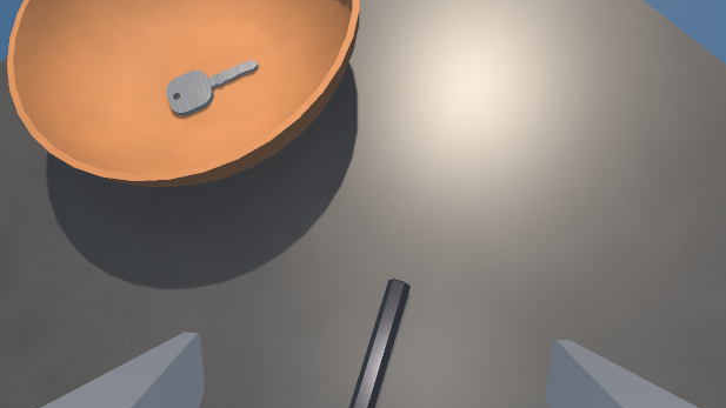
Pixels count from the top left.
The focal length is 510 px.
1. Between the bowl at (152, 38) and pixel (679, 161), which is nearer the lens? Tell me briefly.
Should be pixel (679, 161).
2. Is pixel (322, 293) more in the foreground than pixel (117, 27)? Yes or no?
Yes
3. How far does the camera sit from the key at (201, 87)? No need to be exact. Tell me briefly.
Somewhere near 26 centimetres.
